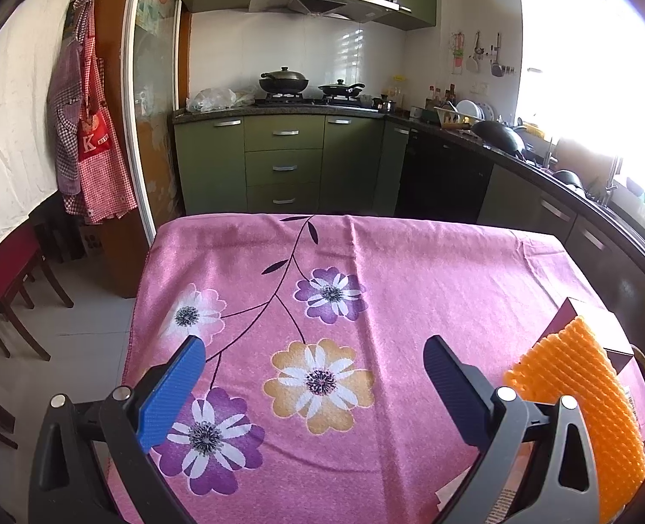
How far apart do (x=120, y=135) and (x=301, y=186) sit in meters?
1.117

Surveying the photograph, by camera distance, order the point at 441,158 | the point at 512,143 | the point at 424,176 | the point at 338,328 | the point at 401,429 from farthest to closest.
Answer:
the point at 424,176
the point at 441,158
the point at 512,143
the point at 338,328
the point at 401,429

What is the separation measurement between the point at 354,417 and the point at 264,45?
6.927 feet

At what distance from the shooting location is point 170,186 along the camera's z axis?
122.8cm

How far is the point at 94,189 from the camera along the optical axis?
0.682m

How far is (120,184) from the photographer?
0.740 m

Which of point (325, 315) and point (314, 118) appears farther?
point (314, 118)

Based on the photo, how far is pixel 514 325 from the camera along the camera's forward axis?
20.8 centimetres

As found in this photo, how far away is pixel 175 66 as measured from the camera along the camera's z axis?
3.487 ft

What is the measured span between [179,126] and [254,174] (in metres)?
0.548

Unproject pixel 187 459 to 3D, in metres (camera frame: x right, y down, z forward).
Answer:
(-0.079, 0.117, 0.106)

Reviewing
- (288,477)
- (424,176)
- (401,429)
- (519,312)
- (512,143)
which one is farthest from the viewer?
(424,176)

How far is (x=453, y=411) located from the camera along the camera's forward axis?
0.074 m

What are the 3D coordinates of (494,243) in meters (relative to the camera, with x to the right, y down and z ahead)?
(0.238, -0.026, 0.306)

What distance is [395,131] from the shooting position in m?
1.405

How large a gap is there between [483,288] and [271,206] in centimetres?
150.7

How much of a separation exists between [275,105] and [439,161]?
39.18 inches

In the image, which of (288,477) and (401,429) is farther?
(401,429)

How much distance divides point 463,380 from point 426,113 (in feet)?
6.135

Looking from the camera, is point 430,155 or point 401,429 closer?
point 401,429

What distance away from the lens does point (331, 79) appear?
1.661 meters

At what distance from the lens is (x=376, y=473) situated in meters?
0.112

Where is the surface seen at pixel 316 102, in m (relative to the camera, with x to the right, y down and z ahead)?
(-0.027, -1.027, 1.470)
